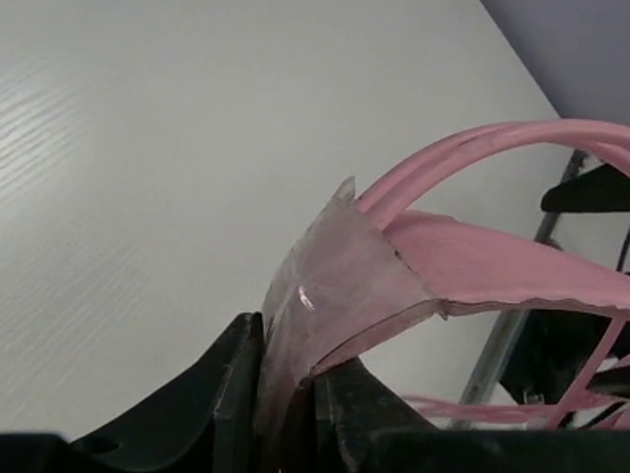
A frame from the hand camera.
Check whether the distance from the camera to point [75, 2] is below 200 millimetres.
No
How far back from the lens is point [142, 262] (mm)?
382 millimetres
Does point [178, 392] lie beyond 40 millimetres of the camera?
Yes
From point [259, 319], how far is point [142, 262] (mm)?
261 millimetres
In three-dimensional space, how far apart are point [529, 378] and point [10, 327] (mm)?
447 millimetres
